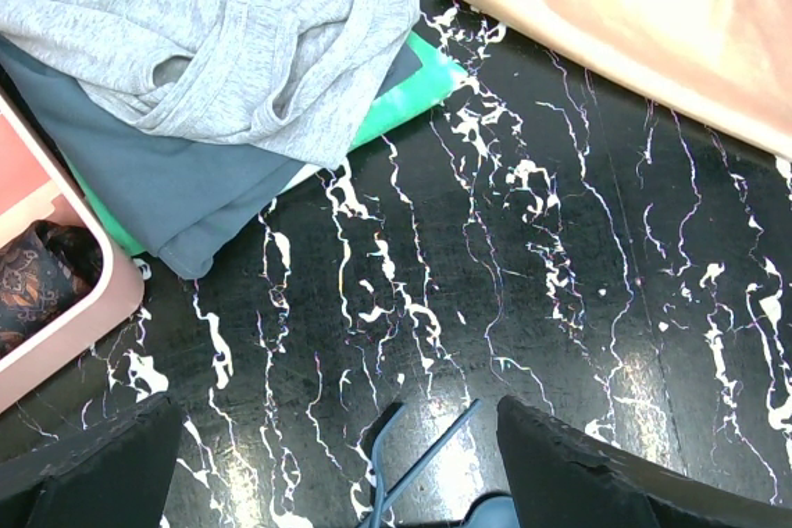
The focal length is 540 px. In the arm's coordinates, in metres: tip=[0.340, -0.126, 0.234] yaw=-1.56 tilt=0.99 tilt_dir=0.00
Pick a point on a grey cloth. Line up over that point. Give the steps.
Grey cloth: at (281, 77)
Where the gripper would land: (338, 406)
Gap right in the picture ≈ -0.038 m
Gap up in the picture ≈ 0.200 m
Picture right, in the arm's axes = (cos(yaw), sin(yaw)) = (cos(-1.56), sin(-1.56)) = (0.011, -1.000)
Picture up, in the arm's axes = (-sin(yaw), cos(yaw)) = (1.000, 0.011)
Move = gap right × picture right + gap up × picture up = -0.038 × (0.011, -1.000) + 0.200 × (1.000, 0.011) = (0.200, 0.040) m
Goal = tip + move = (0.340, -0.126) + (0.200, 0.040) = (0.540, -0.086) m
Length of the move = √(0.200² + 0.040²) = 0.204 m
Lined up before moving (within 0.02 m)? 0.204 ≥ 0.02, so no
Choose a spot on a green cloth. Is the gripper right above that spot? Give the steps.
Green cloth: at (432, 84)
Where the gripper would land: (338, 406)
Gap right in the picture ≈ 0.061 m
Gap up in the picture ≈ 0.216 m
Picture right, in the arm's axes = (cos(yaw), sin(yaw)) = (cos(-1.56), sin(-1.56)) = (0.011, -1.000)
Picture up, in the arm's axes = (-sin(yaw), cos(yaw)) = (1.000, 0.011)
Move = gap right × picture right + gap up × picture up = 0.061 × (0.011, -1.000) + 0.216 × (1.000, 0.011) = (0.217, -0.059) m
Goal = tip + move = (0.340, -0.126) + (0.217, -0.059) = (0.557, -0.185) m
Length of the move = √(0.217² + (-0.059)²) = 0.225 m
Lined up (within 0.02 m)? 0.225 ≥ 0.02, so no
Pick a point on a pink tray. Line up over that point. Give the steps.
Pink tray: at (9, 184)
Where the gripper would land: (338, 406)
Gap right in the picture ≈ -0.217 m
Gap up in the picture ≈ 0.142 m
Picture right, in the arm's axes = (cos(yaw), sin(yaw)) = (cos(-1.56), sin(-1.56)) = (0.011, -1.000)
Picture up, in the arm's axes = (-sin(yaw), cos(yaw)) = (1.000, 0.011)
Move = gap right × picture right + gap up × picture up = -0.217 × (0.011, -1.000) + 0.142 × (1.000, 0.011) = (0.140, 0.219) m
Goal = tip + move = (0.340, -0.126) + (0.140, 0.219) = (0.480, 0.093) m
Length of the move = √(0.140² + 0.219²) = 0.260 m
Lined up before moving (within 0.02 m)? 0.260 ≥ 0.02, so no
